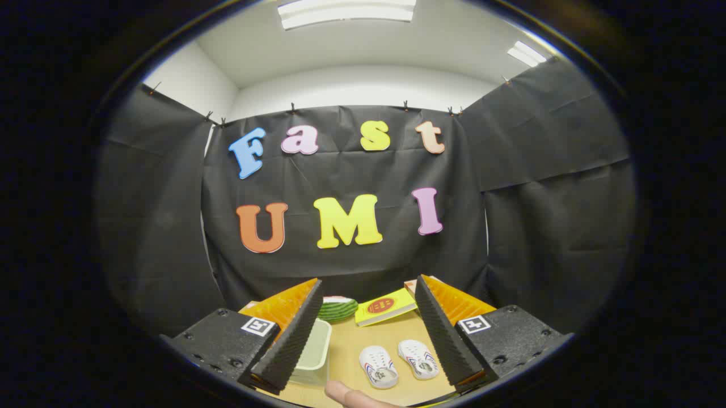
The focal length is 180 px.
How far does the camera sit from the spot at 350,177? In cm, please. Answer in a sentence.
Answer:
It's 104.7 centimeters away.
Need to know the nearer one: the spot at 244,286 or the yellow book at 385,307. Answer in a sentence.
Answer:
I'd say the yellow book at 385,307.
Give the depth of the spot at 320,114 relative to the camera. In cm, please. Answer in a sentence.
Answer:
The spot at 320,114 sits about 109.1 centimeters away.
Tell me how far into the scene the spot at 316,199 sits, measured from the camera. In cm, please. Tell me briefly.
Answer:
Somewhere near 99.6 centimeters.
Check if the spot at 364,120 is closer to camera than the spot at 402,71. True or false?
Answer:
True.
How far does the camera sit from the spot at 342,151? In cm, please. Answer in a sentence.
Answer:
Its depth is about 106.7 centimeters.
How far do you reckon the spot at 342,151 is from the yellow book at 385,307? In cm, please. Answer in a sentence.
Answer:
It's about 100.2 centimeters.
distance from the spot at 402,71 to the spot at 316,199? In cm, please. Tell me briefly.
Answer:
Roughly 166.1 centimeters.
